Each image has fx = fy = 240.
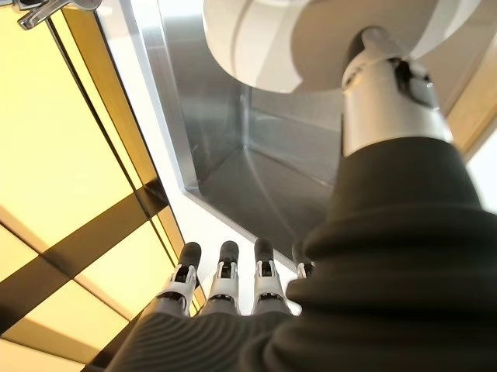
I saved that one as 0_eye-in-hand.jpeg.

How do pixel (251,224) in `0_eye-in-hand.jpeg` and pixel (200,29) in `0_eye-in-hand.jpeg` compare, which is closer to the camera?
The nearer one is pixel (200,29) in `0_eye-in-hand.jpeg`.
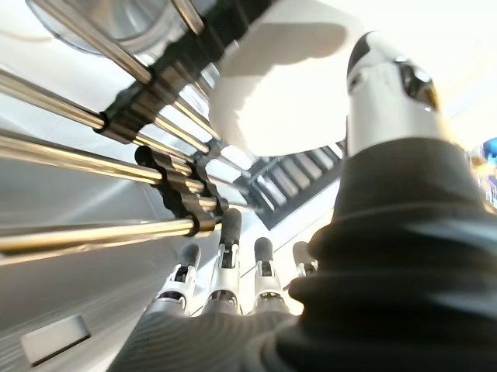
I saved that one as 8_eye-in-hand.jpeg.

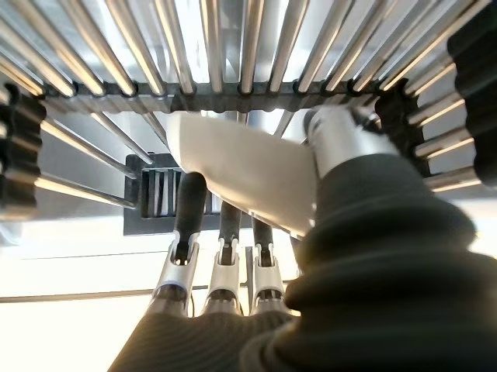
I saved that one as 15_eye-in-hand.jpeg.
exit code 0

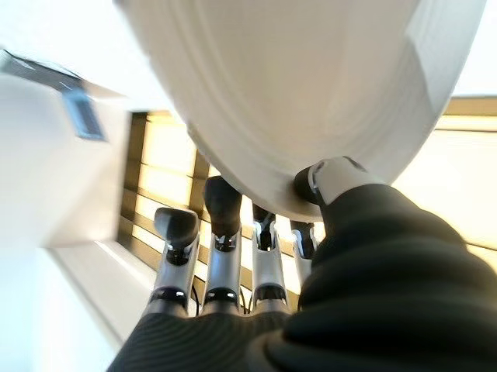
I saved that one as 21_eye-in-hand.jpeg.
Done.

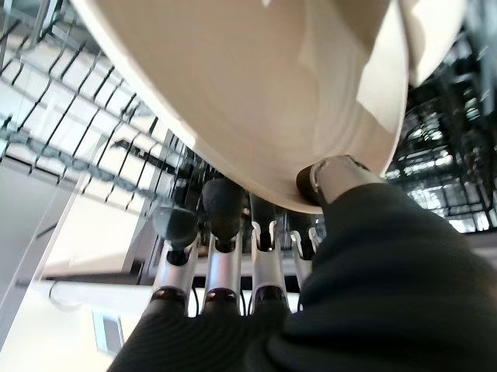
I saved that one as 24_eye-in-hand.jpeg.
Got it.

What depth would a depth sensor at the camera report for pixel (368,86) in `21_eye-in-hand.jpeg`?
6.1 inches, roughly.
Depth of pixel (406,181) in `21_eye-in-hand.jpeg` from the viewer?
22.7 inches, roughly.
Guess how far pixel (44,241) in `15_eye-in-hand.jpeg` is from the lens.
Approximately 9.8 inches.
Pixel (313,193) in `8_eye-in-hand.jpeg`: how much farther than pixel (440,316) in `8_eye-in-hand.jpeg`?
Roughly 9.8 inches.
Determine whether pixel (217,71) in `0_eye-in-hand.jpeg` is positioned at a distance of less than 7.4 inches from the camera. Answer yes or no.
No.
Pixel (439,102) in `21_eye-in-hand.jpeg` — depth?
The camera is 6.0 inches from pixel (439,102) in `21_eye-in-hand.jpeg`.
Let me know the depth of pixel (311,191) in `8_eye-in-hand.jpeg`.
It's about 11.5 inches away.
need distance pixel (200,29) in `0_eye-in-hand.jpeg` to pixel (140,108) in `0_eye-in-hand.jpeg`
I get 7.3 inches.
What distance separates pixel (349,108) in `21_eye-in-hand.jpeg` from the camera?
About 6.0 inches from the camera.
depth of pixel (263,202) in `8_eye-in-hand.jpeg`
It's 12.2 inches away.
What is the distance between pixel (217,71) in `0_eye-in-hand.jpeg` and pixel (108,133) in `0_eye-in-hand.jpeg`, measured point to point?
roughly 10.6 inches
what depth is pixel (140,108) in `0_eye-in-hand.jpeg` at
Estimated at 18.5 inches.
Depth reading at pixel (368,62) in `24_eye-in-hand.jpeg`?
Close to 6.1 inches.
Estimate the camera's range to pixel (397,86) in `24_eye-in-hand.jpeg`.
6.2 inches or so.
